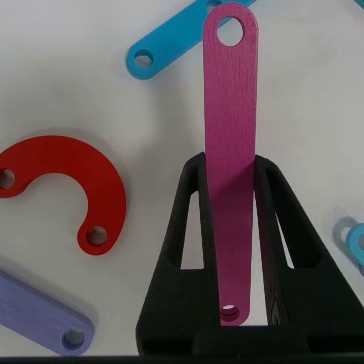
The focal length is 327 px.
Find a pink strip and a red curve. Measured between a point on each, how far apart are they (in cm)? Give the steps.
Pink strip: pixel (230, 111), depth ≈ 11.3 cm
Red curve: pixel (88, 172), depth ≈ 16.0 cm
Difference across the image ≈ 6.9 cm
Depth difference = 16.0 - 11.3 = 4.7 cm
Straight-line distance = √(difference across the image² + depth difference²) = √(6.9² + 4.7²) = 8.3 cm
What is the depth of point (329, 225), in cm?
19.3
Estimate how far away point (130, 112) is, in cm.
17.4
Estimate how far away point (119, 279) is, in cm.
16.5
